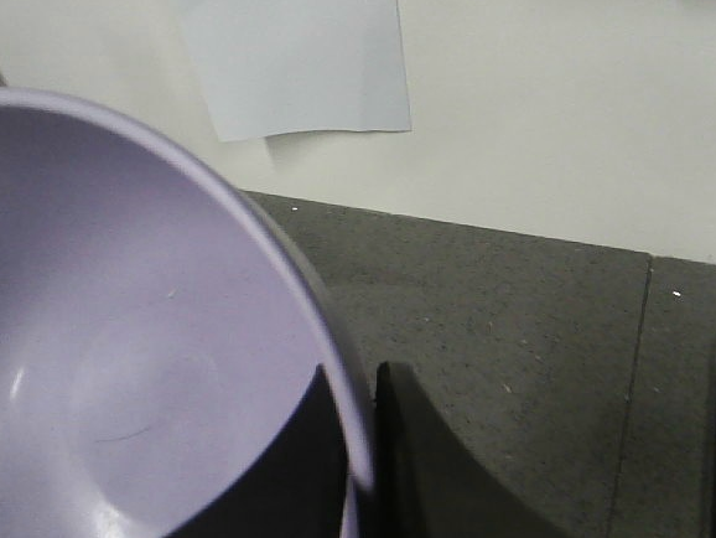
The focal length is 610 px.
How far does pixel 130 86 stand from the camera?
785 millimetres

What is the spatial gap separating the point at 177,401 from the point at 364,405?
74mm

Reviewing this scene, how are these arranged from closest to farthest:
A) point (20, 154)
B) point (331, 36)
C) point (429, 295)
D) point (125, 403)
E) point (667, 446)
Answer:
1. point (20, 154)
2. point (125, 403)
3. point (667, 446)
4. point (331, 36)
5. point (429, 295)

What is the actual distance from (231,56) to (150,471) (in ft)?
1.764

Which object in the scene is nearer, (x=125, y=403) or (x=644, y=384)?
(x=125, y=403)

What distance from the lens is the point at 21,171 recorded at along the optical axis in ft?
0.441

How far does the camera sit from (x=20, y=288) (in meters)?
0.156

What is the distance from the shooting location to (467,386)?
54.6 cm

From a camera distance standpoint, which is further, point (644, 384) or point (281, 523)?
point (644, 384)

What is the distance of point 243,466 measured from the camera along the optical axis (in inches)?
5.84

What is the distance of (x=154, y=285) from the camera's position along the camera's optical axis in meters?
0.151

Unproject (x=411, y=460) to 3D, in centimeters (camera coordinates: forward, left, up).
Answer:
(8.2, -0.7, -2.5)

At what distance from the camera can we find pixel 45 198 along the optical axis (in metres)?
0.141

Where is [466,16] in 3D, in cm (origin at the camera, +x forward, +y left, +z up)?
(53.7, -9.5, 22.1)

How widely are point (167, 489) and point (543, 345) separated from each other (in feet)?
1.522

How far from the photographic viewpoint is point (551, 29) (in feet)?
1.686

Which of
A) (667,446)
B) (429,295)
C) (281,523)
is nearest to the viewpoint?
(281,523)

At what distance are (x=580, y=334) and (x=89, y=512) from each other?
0.491m

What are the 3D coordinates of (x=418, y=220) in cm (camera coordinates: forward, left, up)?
(72.6, -7.2, 5.7)

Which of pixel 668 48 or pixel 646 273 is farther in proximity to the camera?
pixel 646 273

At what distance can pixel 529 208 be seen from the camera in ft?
2.136

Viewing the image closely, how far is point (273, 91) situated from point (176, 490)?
54.6 centimetres

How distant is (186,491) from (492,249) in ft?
1.812
